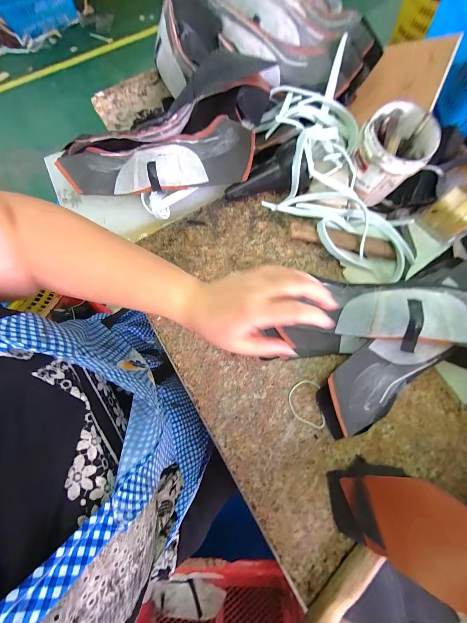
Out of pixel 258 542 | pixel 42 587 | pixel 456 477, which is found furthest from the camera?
pixel 258 542

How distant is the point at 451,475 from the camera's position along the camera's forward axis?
0.968 feet

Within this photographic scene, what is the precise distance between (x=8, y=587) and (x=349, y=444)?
1.045 feet

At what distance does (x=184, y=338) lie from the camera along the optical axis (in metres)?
0.343

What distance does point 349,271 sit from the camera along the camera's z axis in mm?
363

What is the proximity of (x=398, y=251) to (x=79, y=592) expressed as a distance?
48.8 cm

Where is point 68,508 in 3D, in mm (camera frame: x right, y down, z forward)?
(-107, 127, 157)

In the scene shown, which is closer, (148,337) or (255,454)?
(255,454)

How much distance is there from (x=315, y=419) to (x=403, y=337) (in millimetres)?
145

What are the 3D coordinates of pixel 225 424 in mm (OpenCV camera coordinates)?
(-11, 146, 314)

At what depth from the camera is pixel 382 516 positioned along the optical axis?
0.807 feet

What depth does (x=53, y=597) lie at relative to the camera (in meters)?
0.131

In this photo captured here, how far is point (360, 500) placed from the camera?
265mm

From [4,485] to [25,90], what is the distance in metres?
2.358

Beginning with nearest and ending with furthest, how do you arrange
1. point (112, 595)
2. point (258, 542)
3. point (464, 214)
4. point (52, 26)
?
point (112, 595)
point (464, 214)
point (258, 542)
point (52, 26)

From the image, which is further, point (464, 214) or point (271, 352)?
point (464, 214)

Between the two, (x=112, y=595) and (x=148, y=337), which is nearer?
(x=112, y=595)

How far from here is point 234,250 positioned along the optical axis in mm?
379

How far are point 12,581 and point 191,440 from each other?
25.4cm

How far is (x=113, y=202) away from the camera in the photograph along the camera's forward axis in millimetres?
405

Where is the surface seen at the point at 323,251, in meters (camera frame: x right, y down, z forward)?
(0.139, -0.092, 0.374)

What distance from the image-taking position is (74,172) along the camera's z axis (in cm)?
40.3

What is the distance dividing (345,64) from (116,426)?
54.7 cm
